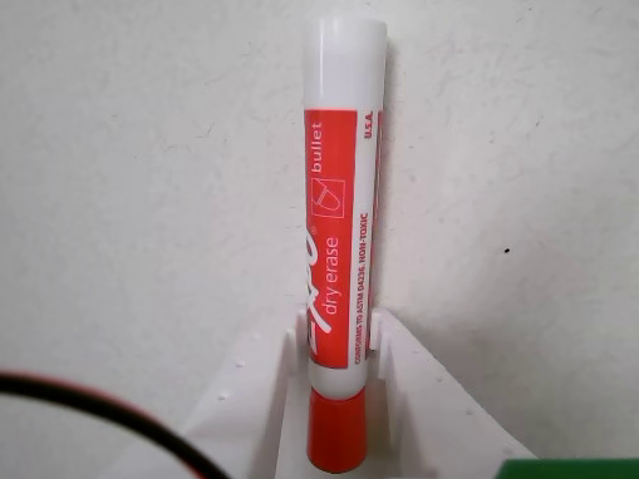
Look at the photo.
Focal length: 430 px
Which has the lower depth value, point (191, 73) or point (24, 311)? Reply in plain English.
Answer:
It's point (191, 73).
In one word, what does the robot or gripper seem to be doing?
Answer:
Grasping
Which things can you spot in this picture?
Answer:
A red and white Expo dry erase marker, a pair of pale gripper fingers, a dark and red wire, and part of something green in the corner.
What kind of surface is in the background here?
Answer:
A plain, off-white surface
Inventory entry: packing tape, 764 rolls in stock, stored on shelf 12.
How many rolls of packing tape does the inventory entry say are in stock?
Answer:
764 rolls
